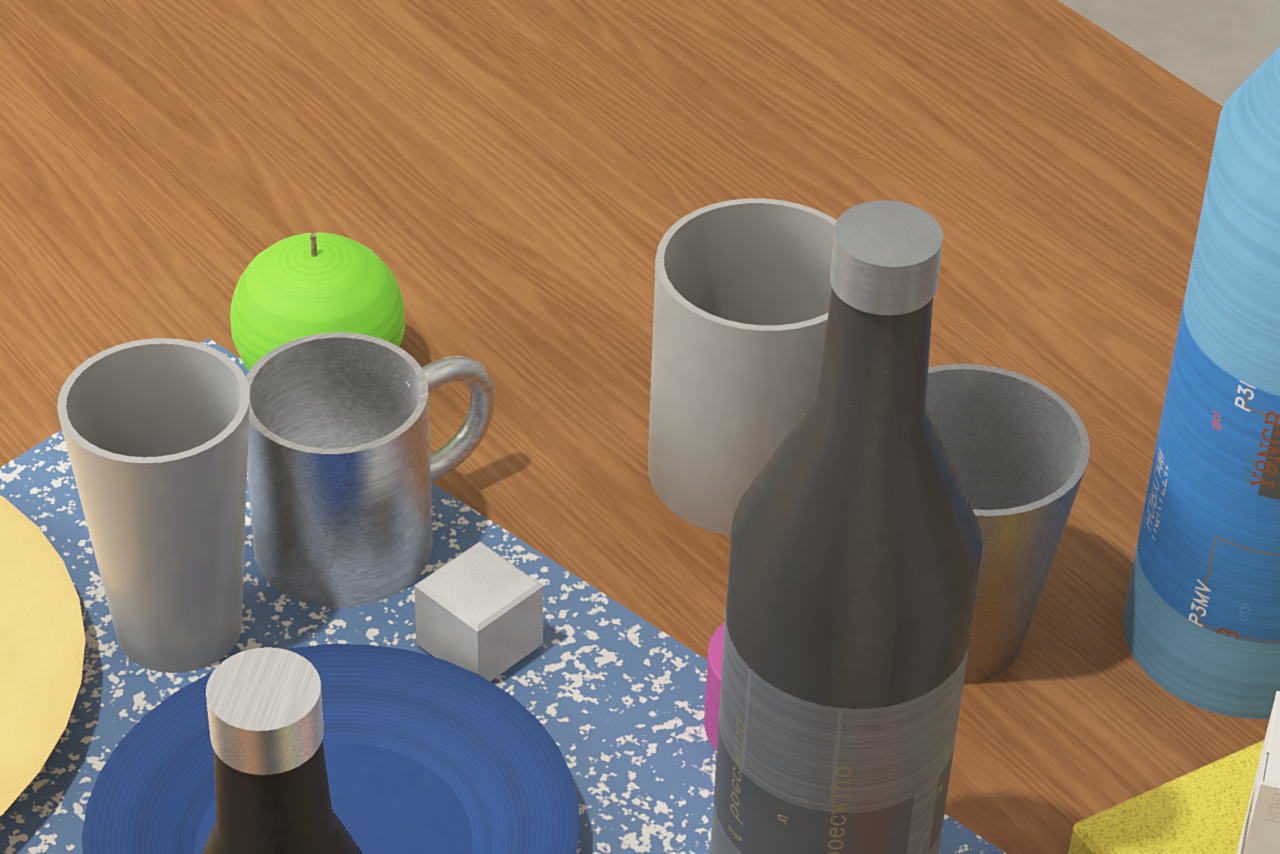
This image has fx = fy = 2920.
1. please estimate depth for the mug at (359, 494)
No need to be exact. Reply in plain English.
Along the camera's viewing axis, the mug at (359, 494) is 108 cm out.
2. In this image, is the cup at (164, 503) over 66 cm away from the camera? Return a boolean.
True
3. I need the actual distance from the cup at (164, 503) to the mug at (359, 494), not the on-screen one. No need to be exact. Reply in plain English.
The distance of the cup at (164, 503) from the mug at (359, 494) is about 9 cm.
